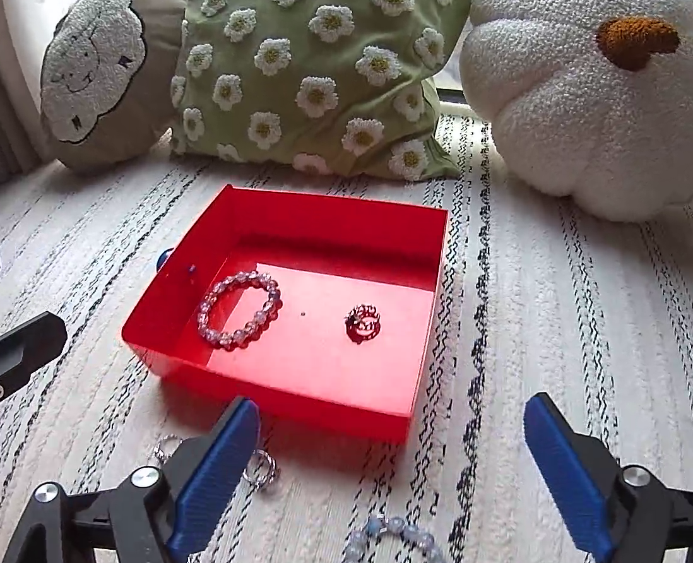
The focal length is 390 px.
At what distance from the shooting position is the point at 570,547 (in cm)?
16.8

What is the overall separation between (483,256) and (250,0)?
40.5cm

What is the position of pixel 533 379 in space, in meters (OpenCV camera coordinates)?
(0.135, 0.072, 0.253)

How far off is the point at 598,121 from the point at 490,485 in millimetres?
326

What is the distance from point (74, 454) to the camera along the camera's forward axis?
0.235 metres

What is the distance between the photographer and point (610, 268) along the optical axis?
0.317 metres

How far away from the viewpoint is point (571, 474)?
0.072 metres

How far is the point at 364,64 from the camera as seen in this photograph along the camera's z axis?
36.2cm

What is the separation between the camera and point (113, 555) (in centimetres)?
18.4

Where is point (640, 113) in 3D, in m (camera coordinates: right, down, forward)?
(0.269, -0.162, 0.261)

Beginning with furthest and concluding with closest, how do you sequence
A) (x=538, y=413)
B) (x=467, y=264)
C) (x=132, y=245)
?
(x=132, y=245)
(x=467, y=264)
(x=538, y=413)

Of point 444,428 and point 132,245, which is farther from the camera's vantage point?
point 132,245

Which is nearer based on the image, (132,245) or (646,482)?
(646,482)

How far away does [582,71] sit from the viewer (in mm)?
277

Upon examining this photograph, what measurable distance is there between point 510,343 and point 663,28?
0.289 metres

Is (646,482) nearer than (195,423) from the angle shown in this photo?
Yes

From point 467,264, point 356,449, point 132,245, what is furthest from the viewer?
point 132,245

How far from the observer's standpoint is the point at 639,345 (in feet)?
0.843

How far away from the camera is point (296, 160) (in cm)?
42.5

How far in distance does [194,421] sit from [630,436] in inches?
12.52

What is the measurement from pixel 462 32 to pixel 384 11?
0.114 metres

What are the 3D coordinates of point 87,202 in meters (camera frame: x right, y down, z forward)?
(-0.396, -0.120, 0.486)

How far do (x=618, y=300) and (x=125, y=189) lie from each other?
620mm
